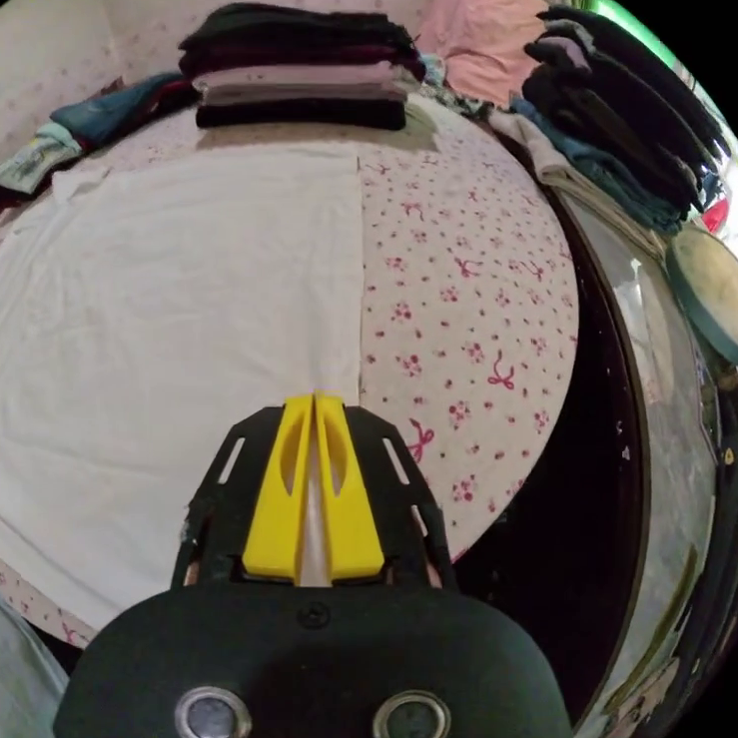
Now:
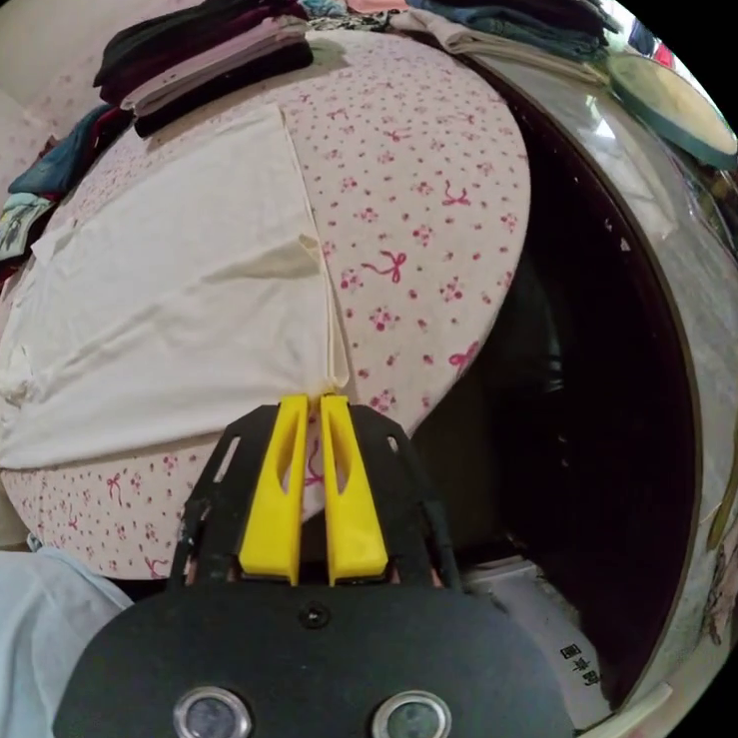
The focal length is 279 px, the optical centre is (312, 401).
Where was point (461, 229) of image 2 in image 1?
[496, 417]
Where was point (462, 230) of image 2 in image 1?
[497, 419]
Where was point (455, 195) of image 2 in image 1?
[503, 372]
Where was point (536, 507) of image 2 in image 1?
hidden
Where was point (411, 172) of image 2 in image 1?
[470, 324]
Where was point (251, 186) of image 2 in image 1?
[293, 257]
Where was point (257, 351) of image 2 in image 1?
hidden
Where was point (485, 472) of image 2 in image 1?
hidden
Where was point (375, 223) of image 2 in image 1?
[416, 378]
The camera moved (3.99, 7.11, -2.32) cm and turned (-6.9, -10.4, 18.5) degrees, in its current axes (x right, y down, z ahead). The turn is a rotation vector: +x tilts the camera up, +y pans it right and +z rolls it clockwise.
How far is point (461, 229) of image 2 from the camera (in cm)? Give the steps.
Same point in image 1: (496, 417)
Lens distortion: too large to triangulate
Estimated depth ≈ 16.2 cm
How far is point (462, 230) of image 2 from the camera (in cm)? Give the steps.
Same point in image 1: (497, 419)
Lens distortion: too large to triangulate
Estimated depth ≈ 16.2 cm
